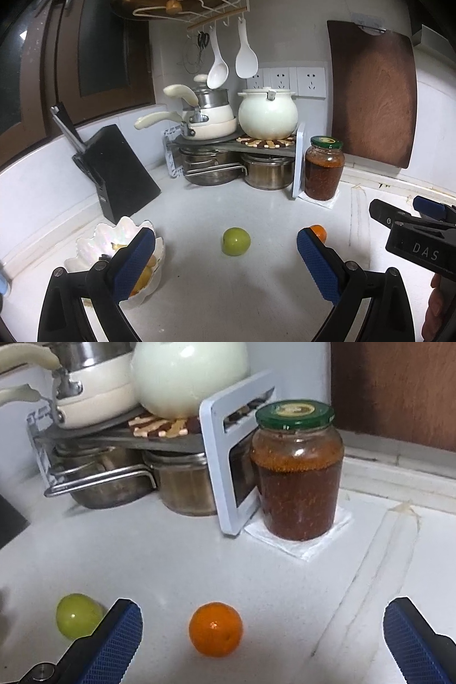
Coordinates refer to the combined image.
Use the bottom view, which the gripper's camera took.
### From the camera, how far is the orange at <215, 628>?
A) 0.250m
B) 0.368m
A

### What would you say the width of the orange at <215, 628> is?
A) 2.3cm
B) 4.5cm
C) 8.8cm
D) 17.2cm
B

